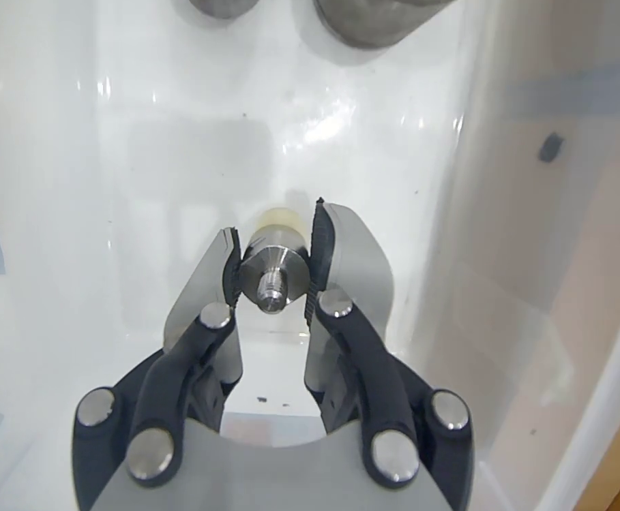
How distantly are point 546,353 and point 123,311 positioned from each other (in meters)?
0.198

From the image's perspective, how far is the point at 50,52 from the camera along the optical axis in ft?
0.417

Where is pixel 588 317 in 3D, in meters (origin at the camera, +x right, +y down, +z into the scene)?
(0.082, 0.018, 0.097)

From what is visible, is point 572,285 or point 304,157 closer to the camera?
point 572,285

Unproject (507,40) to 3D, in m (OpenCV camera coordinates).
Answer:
(0.084, -0.090, 0.131)

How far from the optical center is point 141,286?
6.96 inches

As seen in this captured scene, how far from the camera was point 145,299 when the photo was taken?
0.180 meters

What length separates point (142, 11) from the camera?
0.423 feet

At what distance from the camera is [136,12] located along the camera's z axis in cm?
12.9

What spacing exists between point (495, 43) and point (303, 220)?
119 mm

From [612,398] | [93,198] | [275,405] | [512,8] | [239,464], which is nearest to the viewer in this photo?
[239,464]

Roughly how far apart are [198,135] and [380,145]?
0.089 m

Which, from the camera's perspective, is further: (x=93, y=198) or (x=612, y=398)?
(x=93, y=198)

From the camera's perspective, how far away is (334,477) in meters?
0.058

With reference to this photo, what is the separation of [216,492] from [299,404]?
16.5 centimetres

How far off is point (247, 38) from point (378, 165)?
85 millimetres

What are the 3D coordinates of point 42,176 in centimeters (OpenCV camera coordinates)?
(-11.7, -3.4, 13.1)

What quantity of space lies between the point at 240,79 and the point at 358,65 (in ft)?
0.180

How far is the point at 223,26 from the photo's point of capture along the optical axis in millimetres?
134

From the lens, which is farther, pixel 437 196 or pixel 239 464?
pixel 437 196

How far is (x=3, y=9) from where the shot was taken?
0.316ft

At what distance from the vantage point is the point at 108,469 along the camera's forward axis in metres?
0.062

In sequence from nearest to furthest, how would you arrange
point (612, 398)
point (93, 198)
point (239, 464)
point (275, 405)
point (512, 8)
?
point (239, 464)
point (612, 398)
point (512, 8)
point (93, 198)
point (275, 405)
